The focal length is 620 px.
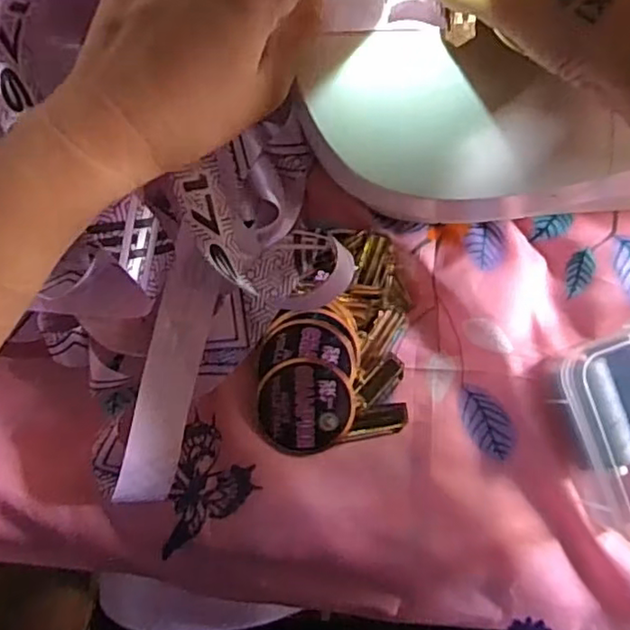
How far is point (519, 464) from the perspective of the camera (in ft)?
1.065

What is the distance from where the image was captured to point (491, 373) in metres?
0.323

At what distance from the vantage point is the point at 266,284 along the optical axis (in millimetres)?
304

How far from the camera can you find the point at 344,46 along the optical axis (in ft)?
0.857

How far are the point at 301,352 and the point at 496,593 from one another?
0.162 metres

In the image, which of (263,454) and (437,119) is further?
(263,454)

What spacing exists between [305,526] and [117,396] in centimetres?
11.5

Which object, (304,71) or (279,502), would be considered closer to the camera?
(304,71)

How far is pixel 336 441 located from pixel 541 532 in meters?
0.116

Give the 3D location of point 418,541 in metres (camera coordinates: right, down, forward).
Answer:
(0.053, 0.116, 0.318)

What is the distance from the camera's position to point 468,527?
31.7 centimetres

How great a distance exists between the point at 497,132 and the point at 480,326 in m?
0.100

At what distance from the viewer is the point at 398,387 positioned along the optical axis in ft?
1.084

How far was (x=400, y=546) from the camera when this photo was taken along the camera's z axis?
0.319 meters

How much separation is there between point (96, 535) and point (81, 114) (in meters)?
0.206

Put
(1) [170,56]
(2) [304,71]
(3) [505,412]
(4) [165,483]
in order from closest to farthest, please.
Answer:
(1) [170,56], (2) [304,71], (4) [165,483], (3) [505,412]

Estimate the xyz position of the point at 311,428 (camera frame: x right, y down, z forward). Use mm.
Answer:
(-2, 58, 319)

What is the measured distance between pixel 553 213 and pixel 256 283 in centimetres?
17.1

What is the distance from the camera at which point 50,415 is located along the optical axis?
1.033 feet

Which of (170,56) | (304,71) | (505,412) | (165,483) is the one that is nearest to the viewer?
(170,56)

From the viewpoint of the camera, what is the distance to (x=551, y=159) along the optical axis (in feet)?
0.890

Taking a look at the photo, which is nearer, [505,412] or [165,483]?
[165,483]

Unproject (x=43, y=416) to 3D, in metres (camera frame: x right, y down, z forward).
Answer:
(-0.136, 0.051, 0.315)
